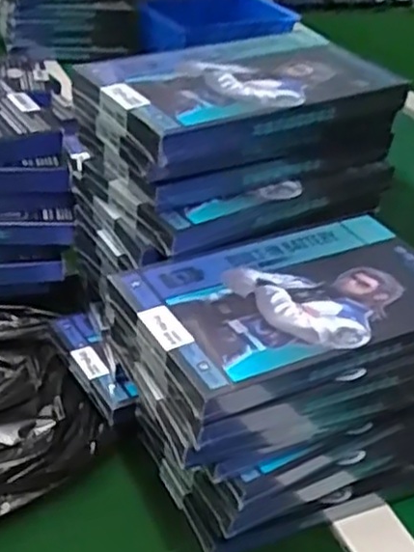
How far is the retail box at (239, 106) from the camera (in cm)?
41.3
